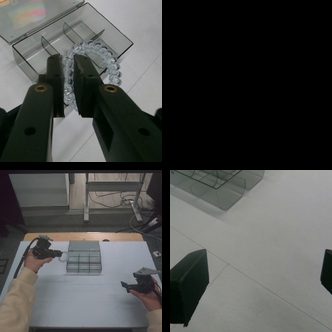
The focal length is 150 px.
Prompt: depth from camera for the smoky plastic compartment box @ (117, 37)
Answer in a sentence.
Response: From the lens, the smoky plastic compartment box @ (117, 37) is about 0.300 m away.

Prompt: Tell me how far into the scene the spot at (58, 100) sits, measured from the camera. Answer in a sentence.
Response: The range from the camera to the spot at (58, 100) is 0.089 m.

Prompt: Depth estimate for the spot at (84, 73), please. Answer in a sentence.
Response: By my estimate, the spot at (84, 73) is 0.094 m from the camera.

